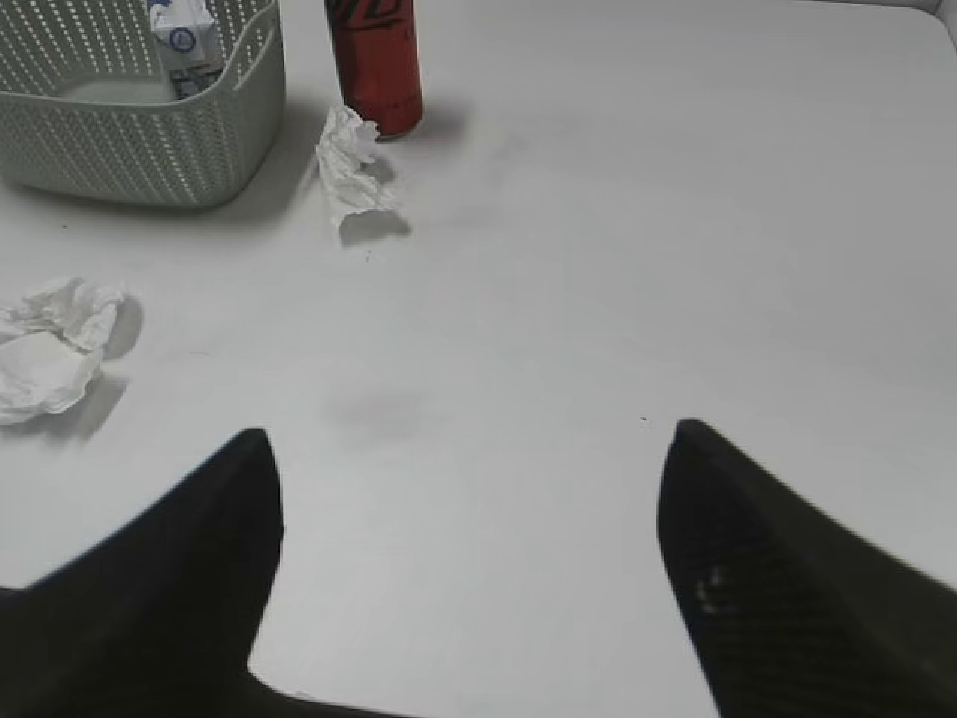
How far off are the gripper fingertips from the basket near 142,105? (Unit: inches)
Around 15.0 in to the basket near 142,105.
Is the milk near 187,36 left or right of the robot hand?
Easy: left.
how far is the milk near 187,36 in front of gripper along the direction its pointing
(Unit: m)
Approx. 0.402 m.
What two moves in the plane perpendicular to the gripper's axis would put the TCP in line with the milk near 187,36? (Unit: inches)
Go 6.7 in left and 2.0 in up.
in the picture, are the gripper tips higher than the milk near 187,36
No.
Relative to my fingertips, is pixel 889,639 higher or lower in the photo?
Pixel 889,639 is lower in the photo.
